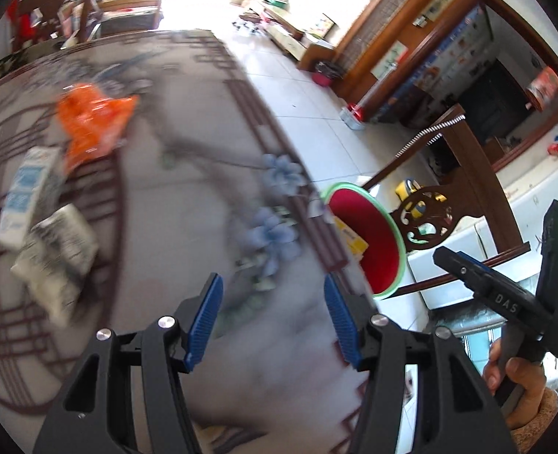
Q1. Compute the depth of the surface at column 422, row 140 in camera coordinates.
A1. The surface at column 422, row 140 sits about 487 mm away.

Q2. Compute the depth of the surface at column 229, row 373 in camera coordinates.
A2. The surface at column 229, row 373 sits about 172 mm away.

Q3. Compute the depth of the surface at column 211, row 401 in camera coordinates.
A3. The surface at column 211, row 401 sits about 153 mm away.

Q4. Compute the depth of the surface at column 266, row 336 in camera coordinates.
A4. The surface at column 266, row 336 sits about 200 mm away.

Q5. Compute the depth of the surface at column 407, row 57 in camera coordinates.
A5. The surface at column 407, row 57 sits about 1344 mm away.

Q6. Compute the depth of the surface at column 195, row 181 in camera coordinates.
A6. The surface at column 195, row 181 sits about 233 mm away.

